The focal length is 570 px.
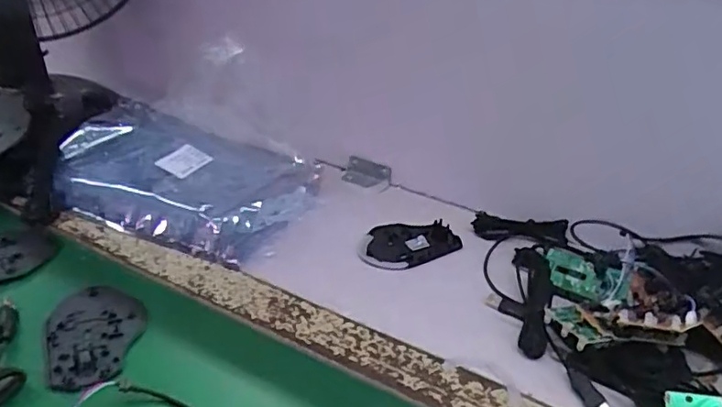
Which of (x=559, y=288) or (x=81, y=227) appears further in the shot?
(x=81, y=227)

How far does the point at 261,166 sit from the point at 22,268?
26.2 centimetres

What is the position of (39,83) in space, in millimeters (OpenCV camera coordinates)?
(-487, -181, 867)

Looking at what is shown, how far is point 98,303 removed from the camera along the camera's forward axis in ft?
1.628

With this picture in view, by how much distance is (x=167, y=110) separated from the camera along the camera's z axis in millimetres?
769

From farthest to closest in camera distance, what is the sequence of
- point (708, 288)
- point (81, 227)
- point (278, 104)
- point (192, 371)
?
point (278, 104), point (81, 227), point (708, 288), point (192, 371)

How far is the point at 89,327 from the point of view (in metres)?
0.472

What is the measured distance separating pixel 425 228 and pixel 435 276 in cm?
7.1

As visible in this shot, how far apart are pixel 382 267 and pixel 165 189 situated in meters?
0.249

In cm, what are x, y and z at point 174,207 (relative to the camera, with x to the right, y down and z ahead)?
(-19.1, 0.4, 58.7)

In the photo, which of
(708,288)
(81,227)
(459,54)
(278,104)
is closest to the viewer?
(708,288)

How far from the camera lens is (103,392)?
1.341 ft

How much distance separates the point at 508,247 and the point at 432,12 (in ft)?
0.840

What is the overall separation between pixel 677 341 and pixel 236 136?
54.6 centimetres

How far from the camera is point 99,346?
0.456 metres

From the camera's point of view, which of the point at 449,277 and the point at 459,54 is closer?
the point at 449,277

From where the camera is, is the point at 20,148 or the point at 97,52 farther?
the point at 97,52

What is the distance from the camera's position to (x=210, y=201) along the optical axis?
0.595 m

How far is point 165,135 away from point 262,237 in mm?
212

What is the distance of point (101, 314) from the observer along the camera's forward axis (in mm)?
484

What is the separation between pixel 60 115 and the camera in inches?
30.09

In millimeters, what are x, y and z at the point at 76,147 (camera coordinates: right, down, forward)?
(-351, -70, 707)

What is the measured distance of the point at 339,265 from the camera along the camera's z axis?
0.590 metres
